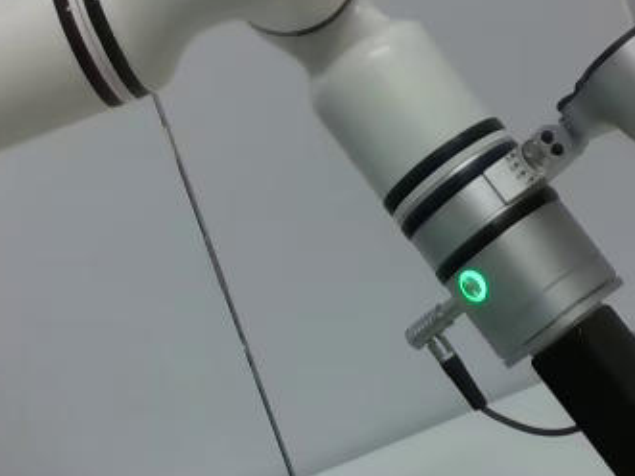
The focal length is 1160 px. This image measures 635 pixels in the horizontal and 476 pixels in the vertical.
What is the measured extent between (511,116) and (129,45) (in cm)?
54.6

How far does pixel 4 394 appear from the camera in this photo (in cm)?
88.7

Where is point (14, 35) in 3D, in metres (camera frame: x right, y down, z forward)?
(-0.123, -0.082, 0.491)

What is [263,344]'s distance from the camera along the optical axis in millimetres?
935

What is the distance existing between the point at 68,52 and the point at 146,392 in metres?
0.466

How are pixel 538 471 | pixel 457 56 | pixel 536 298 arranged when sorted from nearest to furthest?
pixel 536 298, pixel 538 471, pixel 457 56

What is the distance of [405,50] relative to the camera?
1.570 ft

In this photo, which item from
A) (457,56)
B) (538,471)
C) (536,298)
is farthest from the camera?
(457,56)

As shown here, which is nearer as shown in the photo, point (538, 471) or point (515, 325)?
point (515, 325)

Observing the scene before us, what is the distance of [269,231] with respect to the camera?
3.064 feet

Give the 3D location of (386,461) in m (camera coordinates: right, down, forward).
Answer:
(0.054, 0.177, 0.909)

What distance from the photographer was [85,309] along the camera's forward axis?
89.9 centimetres

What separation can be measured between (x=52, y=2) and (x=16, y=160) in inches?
16.22

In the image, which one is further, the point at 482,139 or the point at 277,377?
the point at 277,377

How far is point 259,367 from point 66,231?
7.27 inches

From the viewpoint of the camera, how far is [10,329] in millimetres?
887

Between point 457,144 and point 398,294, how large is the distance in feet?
1.668

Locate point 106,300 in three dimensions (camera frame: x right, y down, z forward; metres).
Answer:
(-0.162, 0.048, 0.903)

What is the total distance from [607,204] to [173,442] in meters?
0.421

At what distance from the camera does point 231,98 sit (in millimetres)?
923

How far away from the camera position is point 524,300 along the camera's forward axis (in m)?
0.442

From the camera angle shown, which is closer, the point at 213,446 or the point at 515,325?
the point at 515,325

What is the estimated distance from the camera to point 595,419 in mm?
446
